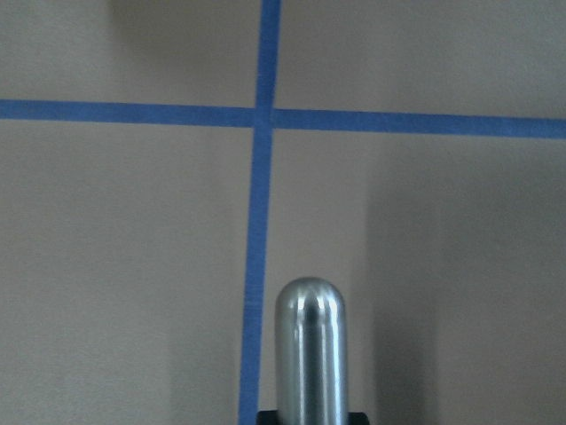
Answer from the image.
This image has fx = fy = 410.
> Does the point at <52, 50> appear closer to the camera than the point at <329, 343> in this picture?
No.
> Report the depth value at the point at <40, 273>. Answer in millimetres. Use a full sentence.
As far as I can tell, the point at <40, 273> is 211 mm from the camera.
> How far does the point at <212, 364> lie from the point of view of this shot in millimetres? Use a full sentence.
The range from the camera to the point at <212, 364> is 209 mm.
